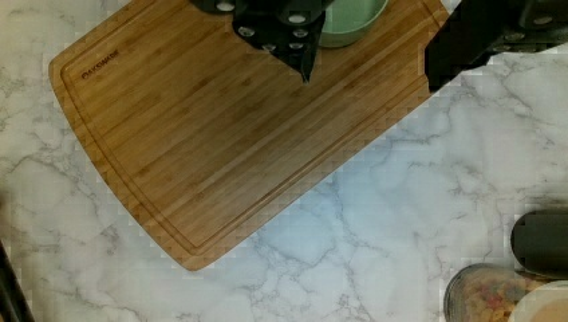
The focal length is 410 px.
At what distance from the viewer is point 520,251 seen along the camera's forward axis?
0.455m

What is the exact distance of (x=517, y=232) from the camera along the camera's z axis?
45.8 cm

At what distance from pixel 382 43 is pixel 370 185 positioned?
0.161 meters

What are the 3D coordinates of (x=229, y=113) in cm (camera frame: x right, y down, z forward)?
(-6.7, -4.8, 45.9)

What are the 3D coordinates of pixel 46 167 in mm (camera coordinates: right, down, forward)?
(-278, 12, 472)

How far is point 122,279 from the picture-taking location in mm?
460

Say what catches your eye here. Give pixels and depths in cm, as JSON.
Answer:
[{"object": "cutting board", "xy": [221, 126], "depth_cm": 45.8}]

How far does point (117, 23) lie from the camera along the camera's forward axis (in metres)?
0.478

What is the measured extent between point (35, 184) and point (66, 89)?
0.114 meters

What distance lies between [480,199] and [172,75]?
374mm

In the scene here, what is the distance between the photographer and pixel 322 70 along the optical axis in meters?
0.462

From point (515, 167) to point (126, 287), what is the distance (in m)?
0.458

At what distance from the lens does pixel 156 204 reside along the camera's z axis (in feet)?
1.475

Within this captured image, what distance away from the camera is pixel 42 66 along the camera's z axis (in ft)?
1.587

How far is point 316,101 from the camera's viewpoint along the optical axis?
461mm
